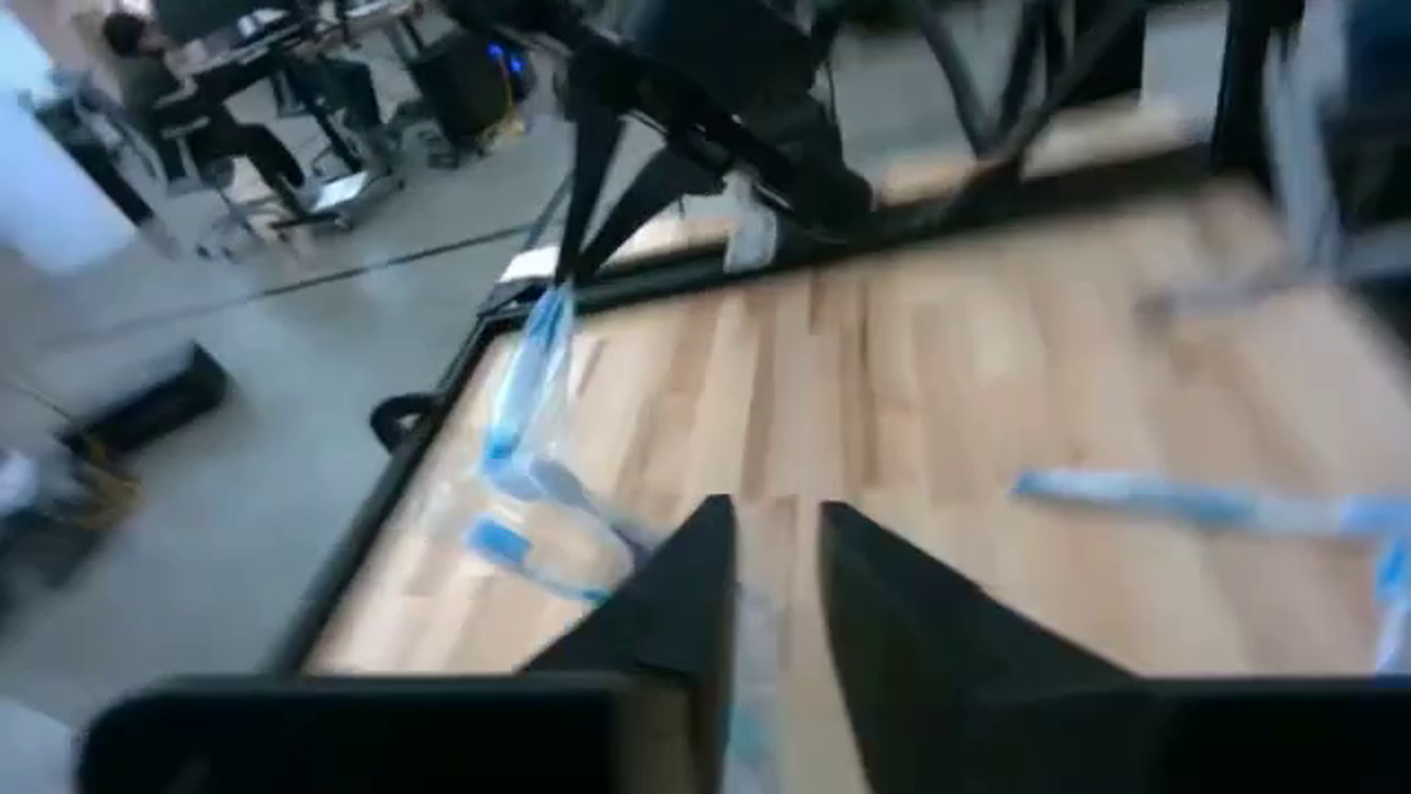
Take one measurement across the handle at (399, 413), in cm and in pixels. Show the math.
Physical span ≈ 6.0 cm
Edges: (378, 436), (419, 393)
Span in pixels = sqrt((419 - 378)^2 + (436 - 393)^2) = 59 px
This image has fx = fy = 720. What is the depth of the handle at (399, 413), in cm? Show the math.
Depth = focal length * physical span / span in pixels = 720 * 6.0 / 59 = 73.2 cm
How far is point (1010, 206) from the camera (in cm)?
63.3
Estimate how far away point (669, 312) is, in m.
0.719
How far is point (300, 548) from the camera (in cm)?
204.6
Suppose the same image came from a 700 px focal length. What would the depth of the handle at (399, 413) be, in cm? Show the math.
Depth = focal length * physical span / span in pixels = 700 * 6.0 / 59 = 71.2 cm
